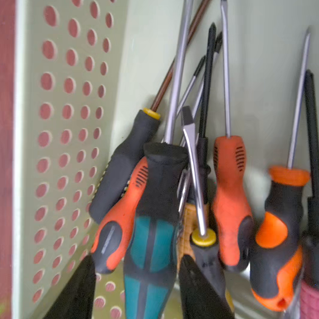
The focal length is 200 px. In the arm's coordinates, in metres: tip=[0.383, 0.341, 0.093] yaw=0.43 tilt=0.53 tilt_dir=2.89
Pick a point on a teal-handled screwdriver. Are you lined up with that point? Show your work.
Teal-handled screwdriver: pixel (150, 257)
Spot straight below the gripper: (147, 247)
Gap right in the image: about 0.002 m
Gap up in the image: about -0.005 m
Image right, in the arm's axes = (cos(yaw), sin(yaw)) = (cos(0.43), sin(0.43)) = (0.909, 0.417)
Image up, in the arm's axes = (-sin(yaw), cos(yaw)) = (-0.417, 0.909)
Move = gap right * image right + gap up * image up = 0.002 * (0.909, 0.417) + (-0.005) * (-0.417, 0.909) = (0.004, -0.004) m
New position = tip + move = (0.383, 0.341) + (0.004, -0.004) = (0.387, 0.337) m
Distance to move = sqrt(0.004^2 + (-0.004)^2) = 0.006 m
Lined up (within 0.02 m)? 0.006 < 0.02, so yes
